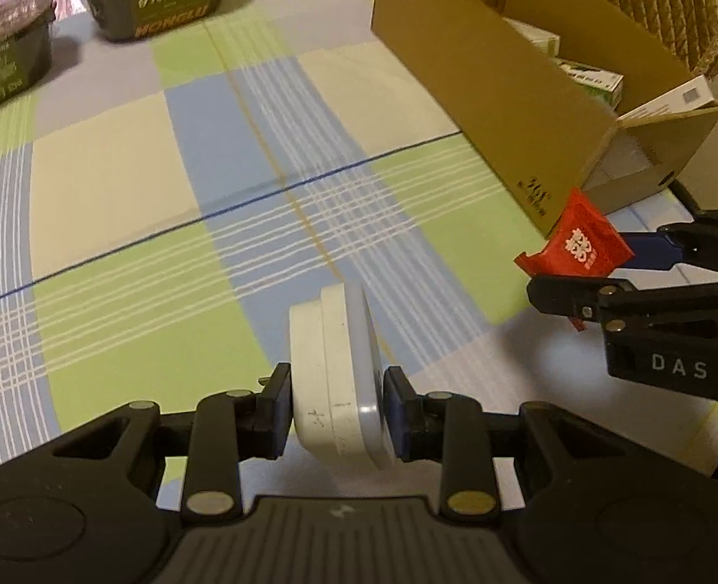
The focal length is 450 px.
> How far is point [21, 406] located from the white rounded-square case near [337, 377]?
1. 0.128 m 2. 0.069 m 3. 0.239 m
3. 0.239 m
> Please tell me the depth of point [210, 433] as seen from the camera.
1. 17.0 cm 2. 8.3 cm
2. 8.3 cm
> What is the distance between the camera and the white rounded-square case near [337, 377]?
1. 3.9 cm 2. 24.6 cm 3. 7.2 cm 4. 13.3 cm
4. 13.3 cm
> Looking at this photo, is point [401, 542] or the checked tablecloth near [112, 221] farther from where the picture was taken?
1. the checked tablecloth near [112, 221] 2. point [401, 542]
1. the checked tablecloth near [112, 221]
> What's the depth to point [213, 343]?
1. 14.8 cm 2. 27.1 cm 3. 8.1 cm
2. 27.1 cm
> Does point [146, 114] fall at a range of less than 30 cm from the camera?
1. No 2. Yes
1. No
